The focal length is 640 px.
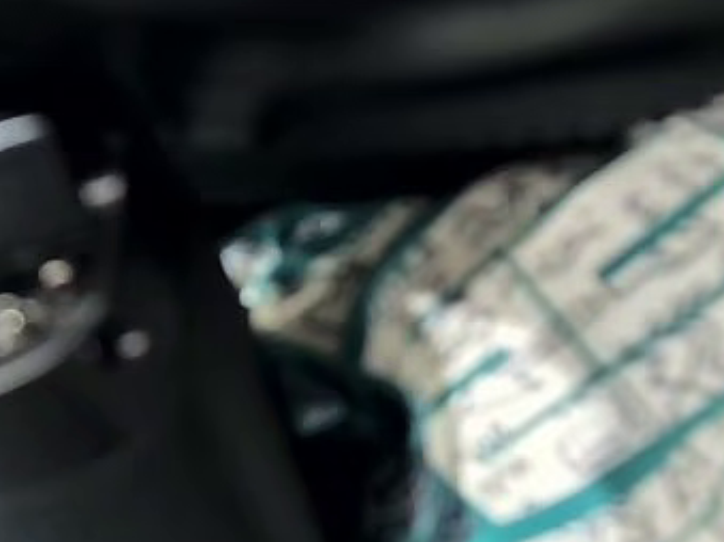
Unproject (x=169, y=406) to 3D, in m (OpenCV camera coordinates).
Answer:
(-0.022, 0.016, 0.074)

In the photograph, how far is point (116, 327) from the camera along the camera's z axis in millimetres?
67

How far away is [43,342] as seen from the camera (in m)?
0.064

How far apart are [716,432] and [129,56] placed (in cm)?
10.2

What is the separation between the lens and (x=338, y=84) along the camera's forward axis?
0.207ft

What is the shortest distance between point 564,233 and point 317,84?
0.170 ft

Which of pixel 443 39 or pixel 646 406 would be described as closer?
pixel 443 39

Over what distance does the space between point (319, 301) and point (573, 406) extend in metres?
0.044

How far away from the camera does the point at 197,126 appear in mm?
68

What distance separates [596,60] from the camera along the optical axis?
0.064 metres

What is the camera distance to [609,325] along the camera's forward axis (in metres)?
0.102

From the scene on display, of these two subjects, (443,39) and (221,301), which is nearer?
(443,39)

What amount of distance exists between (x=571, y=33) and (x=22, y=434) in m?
0.066

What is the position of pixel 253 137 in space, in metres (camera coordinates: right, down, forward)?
(-0.012, -0.014, 0.071)

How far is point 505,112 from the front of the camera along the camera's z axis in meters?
0.072

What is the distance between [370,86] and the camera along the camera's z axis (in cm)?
6.4

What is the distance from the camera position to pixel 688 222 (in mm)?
101

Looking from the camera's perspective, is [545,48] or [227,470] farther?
[227,470]

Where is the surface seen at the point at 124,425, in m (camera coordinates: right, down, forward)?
(-0.026, 0.017, 0.071)

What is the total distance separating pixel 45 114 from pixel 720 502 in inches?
4.60

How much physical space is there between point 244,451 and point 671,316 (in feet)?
0.229
